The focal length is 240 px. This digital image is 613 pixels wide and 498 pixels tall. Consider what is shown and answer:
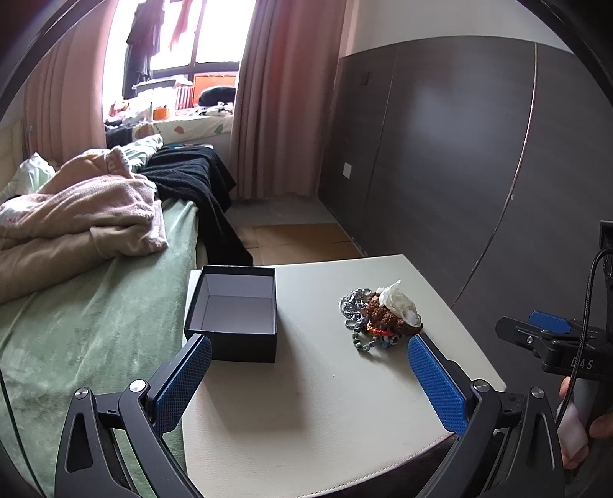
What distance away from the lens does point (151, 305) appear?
303 mm

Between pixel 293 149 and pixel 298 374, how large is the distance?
157.8cm

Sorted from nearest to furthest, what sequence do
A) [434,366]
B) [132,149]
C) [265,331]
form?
[434,366]
[265,331]
[132,149]

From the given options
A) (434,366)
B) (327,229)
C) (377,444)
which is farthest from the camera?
(327,229)

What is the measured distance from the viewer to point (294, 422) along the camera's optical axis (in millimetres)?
212

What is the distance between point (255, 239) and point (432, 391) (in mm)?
1282

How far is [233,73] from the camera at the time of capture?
1637 millimetres

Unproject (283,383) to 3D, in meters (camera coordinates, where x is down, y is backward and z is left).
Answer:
(0.136, -0.250, 0.029)

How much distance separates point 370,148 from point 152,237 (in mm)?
1117

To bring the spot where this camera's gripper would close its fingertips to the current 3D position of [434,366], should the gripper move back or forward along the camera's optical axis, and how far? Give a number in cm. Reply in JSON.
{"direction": "back", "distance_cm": 5.1}

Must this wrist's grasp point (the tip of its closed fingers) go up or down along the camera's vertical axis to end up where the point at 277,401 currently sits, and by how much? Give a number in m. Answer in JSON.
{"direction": "down", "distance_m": 0.115}

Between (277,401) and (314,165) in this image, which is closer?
(277,401)

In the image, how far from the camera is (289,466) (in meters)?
0.169

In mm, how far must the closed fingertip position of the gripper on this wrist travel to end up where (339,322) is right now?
216

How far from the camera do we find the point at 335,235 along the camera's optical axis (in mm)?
1433

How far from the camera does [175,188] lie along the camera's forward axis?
1.978 feet

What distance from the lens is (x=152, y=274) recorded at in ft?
1.172

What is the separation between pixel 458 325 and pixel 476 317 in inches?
16.06

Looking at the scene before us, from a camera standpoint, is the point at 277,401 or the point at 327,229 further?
the point at 327,229

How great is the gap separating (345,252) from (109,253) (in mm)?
1131

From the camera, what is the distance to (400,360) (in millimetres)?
289

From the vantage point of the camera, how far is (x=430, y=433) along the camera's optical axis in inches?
7.83

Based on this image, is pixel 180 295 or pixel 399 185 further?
pixel 399 185

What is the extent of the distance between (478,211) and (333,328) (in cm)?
62.7

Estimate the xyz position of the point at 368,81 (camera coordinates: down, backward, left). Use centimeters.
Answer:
(-104.1, -99.2, -33.7)

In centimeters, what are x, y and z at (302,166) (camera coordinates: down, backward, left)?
(-72.1, -159.9, 3.9)

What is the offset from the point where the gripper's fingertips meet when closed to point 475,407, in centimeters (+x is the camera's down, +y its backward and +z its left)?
(1.2, 7.8, -5.6)
